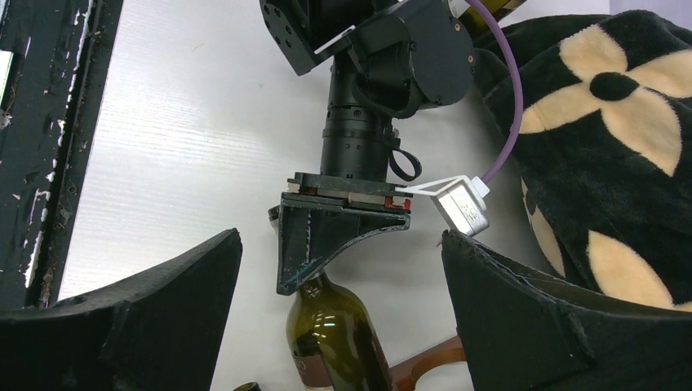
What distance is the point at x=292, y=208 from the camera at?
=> approximately 27 centimetres
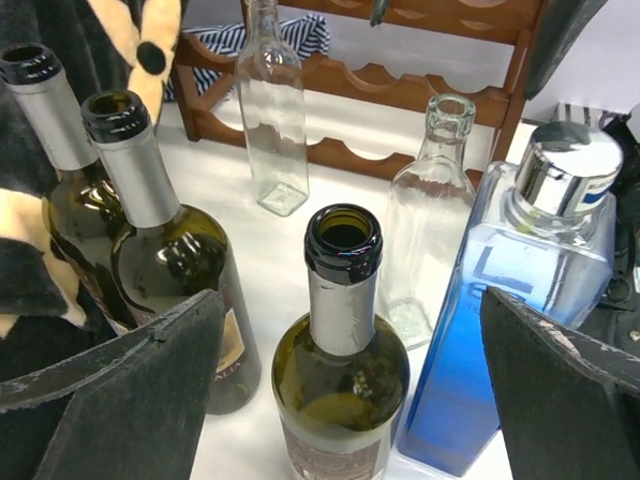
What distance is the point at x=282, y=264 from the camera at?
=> approximately 53 centimetres
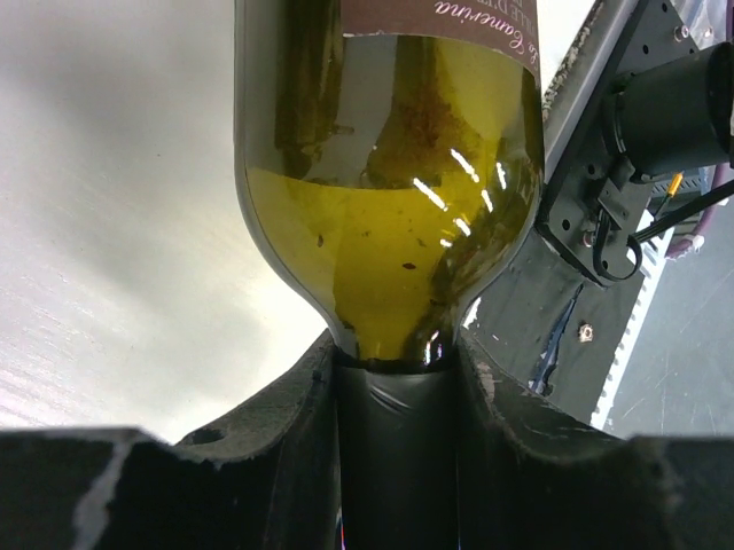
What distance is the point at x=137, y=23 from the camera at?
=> approximately 18 centimetres
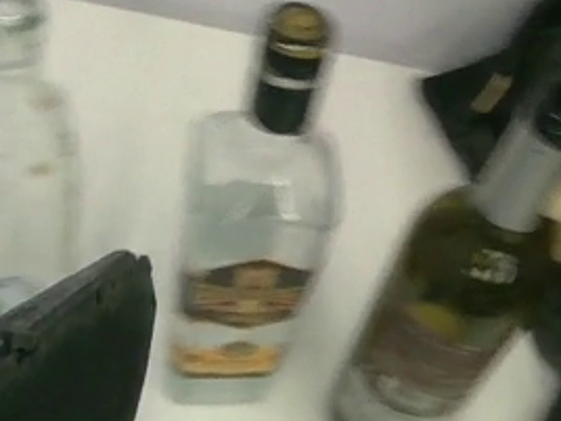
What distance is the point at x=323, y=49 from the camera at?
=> approximately 35 centimetres
